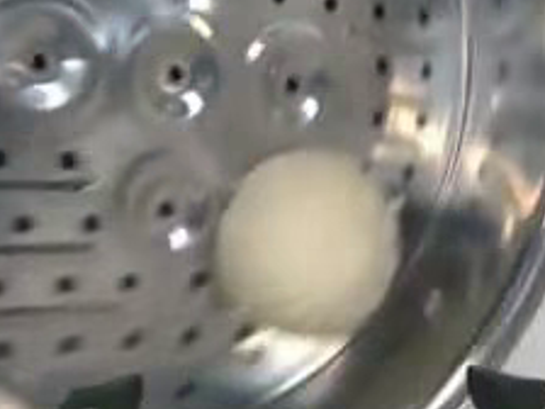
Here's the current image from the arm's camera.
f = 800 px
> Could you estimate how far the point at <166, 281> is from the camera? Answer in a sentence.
The z-distance from the camera to the point at <166, 281> is 31.6 centimetres.
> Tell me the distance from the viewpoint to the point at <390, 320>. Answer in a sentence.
The z-distance from the camera to the point at <390, 320> is 34.4 centimetres.
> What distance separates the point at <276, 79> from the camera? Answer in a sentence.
The distance from the camera to the point at <276, 79> is 32.2 centimetres.
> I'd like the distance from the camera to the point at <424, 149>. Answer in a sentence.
Along the camera's viewing axis, the point at <424, 149> is 35.3 centimetres out.
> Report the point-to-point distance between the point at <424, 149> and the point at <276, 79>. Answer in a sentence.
In the real scene, the point at <424, 149> and the point at <276, 79> are separated by 7.7 centimetres, point to point.
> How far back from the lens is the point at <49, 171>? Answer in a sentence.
The distance between the lens and the point at <49, 171> is 28.8 centimetres.
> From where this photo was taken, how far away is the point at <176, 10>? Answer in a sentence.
The z-distance from the camera to the point at <176, 10> is 30.0 centimetres.
